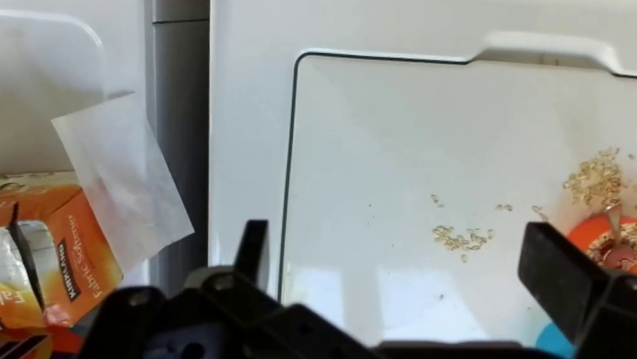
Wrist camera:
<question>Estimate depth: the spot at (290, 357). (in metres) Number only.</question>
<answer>0.084</answer>
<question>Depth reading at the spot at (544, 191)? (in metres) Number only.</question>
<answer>0.531</answer>
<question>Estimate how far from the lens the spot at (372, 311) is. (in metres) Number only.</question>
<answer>0.568</answer>
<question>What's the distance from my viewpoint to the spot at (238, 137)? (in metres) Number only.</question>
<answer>0.489</answer>
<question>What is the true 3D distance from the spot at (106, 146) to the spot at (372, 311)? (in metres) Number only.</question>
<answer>0.353</answer>
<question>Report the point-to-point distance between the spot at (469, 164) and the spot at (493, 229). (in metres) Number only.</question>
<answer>0.086</answer>
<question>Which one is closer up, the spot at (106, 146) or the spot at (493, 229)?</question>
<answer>spot at (106, 146)</answer>
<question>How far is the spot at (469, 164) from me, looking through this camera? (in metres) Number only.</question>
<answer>0.515</answer>
